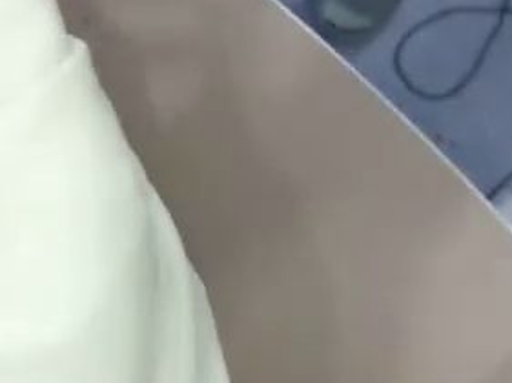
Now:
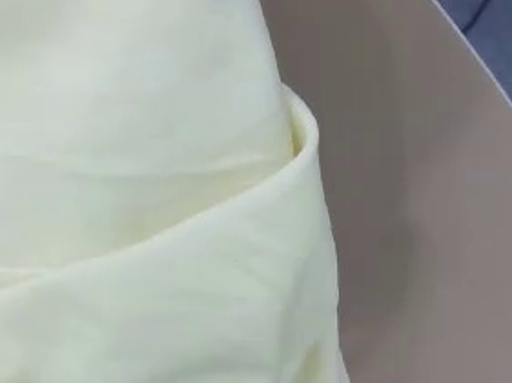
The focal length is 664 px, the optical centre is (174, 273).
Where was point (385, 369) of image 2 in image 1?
[281, 314]
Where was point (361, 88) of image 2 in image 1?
[218, 76]
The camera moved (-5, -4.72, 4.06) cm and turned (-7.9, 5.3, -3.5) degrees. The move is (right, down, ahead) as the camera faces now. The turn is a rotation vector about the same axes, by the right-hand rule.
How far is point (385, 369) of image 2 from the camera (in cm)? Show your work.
Same point in image 1: (281, 314)
Lens distortion: too large to triangulate
Depth by eye ≈ 20.1 cm
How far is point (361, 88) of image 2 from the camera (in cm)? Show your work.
Same point in image 1: (218, 76)
Lens distortion: too large to triangulate
Depth by eye ≈ 16.8 cm
